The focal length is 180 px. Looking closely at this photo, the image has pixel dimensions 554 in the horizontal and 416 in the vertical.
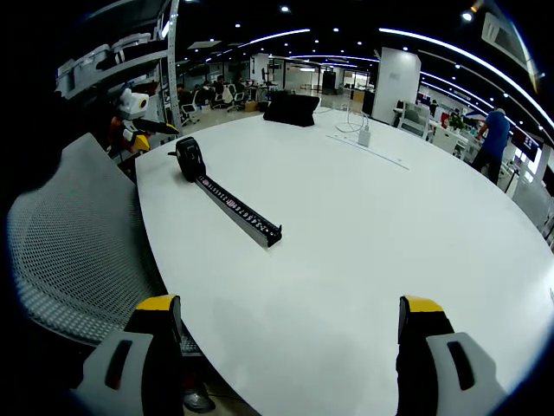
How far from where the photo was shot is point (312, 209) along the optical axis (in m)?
0.288

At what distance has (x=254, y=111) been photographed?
411.5cm

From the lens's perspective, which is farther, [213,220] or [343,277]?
[213,220]

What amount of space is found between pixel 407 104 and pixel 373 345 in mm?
3219

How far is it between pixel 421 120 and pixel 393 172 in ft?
8.822

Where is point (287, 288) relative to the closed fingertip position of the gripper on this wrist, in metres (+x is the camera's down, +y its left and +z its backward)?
(0.020, 0.000, -0.064)

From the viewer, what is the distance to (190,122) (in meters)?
3.542

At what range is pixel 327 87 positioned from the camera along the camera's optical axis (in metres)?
5.008

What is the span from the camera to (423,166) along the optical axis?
1.495 feet

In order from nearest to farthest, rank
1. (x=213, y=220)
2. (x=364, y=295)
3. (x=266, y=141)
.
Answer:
(x=364, y=295)
(x=213, y=220)
(x=266, y=141)

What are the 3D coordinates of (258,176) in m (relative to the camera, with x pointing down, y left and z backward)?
(-0.074, 0.052, -0.363)

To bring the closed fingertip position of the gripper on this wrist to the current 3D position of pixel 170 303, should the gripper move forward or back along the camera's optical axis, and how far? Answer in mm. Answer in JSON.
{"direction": "back", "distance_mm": 42}

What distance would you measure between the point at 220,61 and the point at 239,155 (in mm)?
6285

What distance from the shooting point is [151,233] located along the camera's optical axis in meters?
0.244

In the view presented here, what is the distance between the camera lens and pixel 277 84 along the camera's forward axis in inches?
174.67

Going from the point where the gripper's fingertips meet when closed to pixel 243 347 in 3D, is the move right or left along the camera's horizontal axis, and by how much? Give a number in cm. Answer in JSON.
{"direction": "left", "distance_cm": 4.2}

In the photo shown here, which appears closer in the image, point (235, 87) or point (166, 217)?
point (166, 217)

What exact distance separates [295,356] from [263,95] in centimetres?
539.5

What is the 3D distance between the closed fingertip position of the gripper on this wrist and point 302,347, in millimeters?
69

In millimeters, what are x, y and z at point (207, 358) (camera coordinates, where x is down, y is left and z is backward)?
(140, 74, -124)

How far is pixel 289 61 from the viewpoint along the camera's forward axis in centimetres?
465.8

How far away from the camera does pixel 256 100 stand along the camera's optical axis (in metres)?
4.298

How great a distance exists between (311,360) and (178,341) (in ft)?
0.407

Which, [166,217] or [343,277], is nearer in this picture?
[343,277]

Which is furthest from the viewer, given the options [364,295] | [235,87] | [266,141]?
[235,87]

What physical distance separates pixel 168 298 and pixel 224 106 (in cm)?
535.6

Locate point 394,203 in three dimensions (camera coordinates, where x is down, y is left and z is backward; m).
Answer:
(-0.019, -0.209, -0.305)
